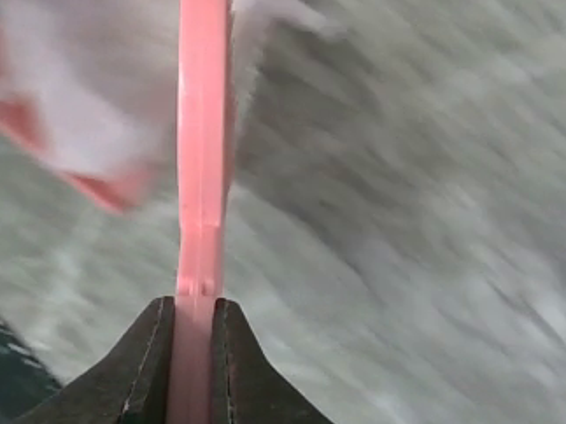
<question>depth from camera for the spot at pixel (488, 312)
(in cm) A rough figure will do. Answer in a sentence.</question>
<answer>In this image, the depth of the spot at pixel (488, 312) is roughly 27 centimeters.</answer>
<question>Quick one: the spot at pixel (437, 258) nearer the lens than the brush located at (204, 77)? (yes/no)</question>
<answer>no</answer>
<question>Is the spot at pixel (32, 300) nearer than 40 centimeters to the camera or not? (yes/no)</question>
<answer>yes</answer>
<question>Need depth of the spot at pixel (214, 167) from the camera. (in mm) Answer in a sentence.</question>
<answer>The distance between the lens and the spot at pixel (214, 167) is 143 millimeters.</answer>
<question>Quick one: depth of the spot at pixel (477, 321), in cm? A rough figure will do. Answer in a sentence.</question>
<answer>In this image, the depth of the spot at pixel (477, 321) is roughly 27 centimeters.</answer>
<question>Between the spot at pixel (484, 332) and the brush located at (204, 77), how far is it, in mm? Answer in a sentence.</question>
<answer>distance from the brush located at (204, 77) to the spot at pixel (484, 332) is roughly 181 millimeters</answer>
